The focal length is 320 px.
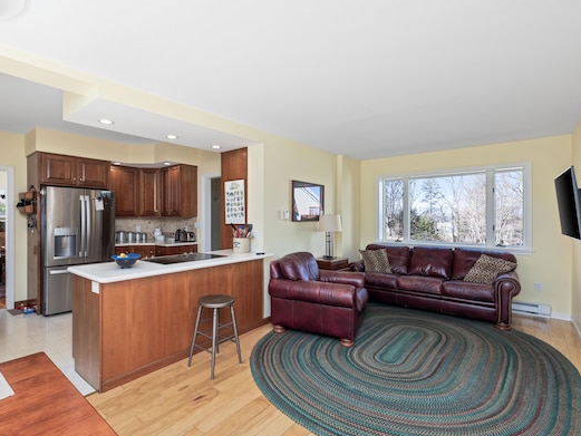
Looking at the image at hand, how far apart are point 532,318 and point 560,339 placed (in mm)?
798

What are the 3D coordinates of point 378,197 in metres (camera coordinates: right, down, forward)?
(1.52, -0.35, 5.78)

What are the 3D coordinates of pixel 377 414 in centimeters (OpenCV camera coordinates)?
(57, 130, 213)

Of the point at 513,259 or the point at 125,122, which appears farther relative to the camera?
the point at 513,259

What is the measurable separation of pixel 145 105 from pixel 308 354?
265cm

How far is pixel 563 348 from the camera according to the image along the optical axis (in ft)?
10.8

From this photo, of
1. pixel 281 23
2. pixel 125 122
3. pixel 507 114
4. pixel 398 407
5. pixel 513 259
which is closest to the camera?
pixel 281 23

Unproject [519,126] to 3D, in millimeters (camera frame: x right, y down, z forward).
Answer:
(2609, -1047, 3931)

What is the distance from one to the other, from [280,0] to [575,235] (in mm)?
2969

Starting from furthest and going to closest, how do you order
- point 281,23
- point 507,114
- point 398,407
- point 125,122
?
point 507,114, point 125,122, point 398,407, point 281,23

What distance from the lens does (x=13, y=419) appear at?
2.60ft

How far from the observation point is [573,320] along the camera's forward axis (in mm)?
4071

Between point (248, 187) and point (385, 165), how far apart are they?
2.85 metres

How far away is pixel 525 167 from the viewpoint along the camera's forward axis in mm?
4597

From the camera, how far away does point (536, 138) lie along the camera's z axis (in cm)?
450

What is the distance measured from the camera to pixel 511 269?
415 cm

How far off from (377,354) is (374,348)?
13 cm

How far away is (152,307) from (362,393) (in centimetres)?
180

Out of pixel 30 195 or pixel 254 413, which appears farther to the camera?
pixel 30 195

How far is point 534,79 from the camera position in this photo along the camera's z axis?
8.75 feet

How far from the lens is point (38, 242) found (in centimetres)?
399

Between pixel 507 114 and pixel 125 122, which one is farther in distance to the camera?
pixel 507 114

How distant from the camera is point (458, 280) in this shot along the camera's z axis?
14.7ft
